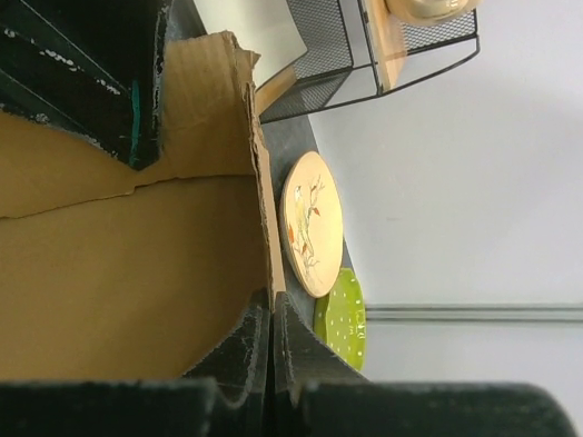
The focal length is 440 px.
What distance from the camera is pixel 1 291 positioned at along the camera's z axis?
188mm

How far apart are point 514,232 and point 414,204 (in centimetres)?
16.4

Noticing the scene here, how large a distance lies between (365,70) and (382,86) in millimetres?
234

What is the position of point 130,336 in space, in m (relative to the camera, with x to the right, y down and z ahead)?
(-0.073, 0.054, 0.193)

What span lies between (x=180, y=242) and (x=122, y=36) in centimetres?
9.6

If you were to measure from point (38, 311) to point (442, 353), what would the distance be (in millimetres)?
715

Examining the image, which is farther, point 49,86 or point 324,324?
point 324,324

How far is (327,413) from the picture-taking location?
0.032 metres

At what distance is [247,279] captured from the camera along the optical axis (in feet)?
0.636

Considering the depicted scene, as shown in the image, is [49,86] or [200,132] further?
[200,132]

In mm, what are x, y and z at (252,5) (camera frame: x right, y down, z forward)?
(-44, -237, 490)

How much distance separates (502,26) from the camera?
570 millimetres

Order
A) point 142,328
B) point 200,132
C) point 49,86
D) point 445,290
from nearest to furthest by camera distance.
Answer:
point 49,86 → point 200,132 → point 142,328 → point 445,290

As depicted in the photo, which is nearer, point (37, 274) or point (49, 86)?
point (49, 86)

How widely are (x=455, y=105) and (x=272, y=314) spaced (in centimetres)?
60.5

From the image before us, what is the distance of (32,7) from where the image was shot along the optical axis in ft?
0.362

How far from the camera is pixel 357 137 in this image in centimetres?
71.4

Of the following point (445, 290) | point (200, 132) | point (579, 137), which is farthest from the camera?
point (445, 290)

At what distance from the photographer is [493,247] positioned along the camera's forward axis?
2.424 ft

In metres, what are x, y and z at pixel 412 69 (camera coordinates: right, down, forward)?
(0.172, -0.212, 0.633)

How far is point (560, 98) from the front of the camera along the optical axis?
591mm

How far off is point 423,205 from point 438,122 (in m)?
0.144

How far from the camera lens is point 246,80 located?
6.27 inches
